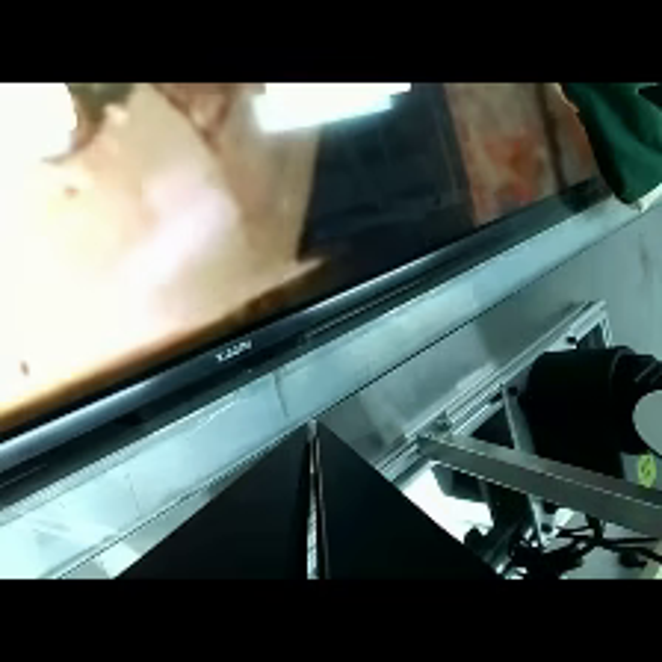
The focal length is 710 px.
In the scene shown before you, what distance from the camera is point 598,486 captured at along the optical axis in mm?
374

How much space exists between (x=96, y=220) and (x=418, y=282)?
277mm

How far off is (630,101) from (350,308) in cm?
46.2

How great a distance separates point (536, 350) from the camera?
0.64 m

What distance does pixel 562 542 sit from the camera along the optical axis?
2.069 feet

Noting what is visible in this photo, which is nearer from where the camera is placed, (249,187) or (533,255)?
(249,187)

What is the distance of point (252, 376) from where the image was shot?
42.0cm

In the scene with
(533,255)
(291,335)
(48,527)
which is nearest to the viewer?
(48,527)

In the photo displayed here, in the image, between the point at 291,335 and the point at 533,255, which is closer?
the point at 291,335

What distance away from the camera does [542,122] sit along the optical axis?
0.73 meters

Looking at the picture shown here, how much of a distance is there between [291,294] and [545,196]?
0.39m

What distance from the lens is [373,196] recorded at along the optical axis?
0.52 m

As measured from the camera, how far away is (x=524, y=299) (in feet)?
2.19

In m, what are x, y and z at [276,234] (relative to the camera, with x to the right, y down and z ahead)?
(-0.020, -0.068, 0.448)

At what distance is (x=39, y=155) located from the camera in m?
0.34

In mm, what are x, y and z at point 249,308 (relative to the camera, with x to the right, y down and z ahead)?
(-35, -20, 429)

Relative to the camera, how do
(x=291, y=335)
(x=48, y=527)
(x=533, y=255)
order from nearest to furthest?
1. (x=48, y=527)
2. (x=291, y=335)
3. (x=533, y=255)

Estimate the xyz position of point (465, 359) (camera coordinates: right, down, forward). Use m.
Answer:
(0.129, 0.014, 0.584)

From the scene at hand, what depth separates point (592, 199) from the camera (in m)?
0.80

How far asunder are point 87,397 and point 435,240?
332 millimetres

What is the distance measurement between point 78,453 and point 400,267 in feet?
0.95

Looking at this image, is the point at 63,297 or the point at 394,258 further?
the point at 394,258

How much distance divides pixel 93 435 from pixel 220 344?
0.306 feet
